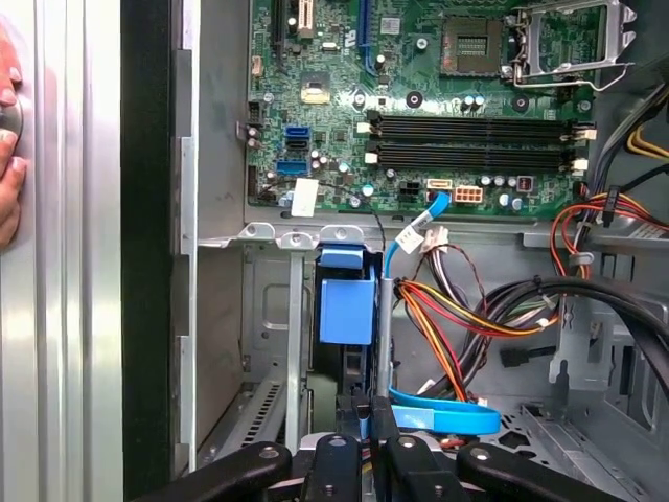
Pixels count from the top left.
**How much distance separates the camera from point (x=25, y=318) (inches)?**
14

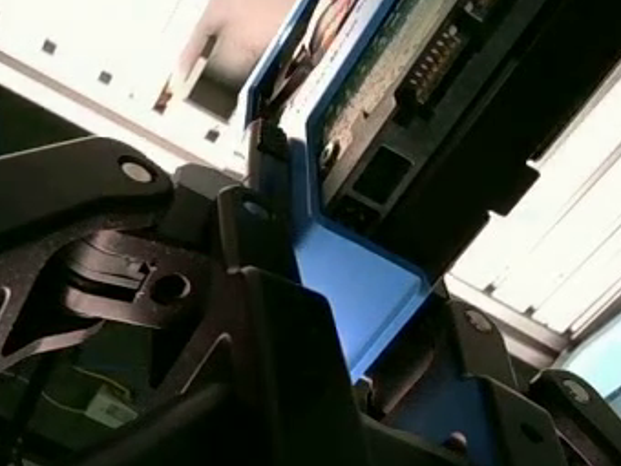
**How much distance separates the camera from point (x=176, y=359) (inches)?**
4

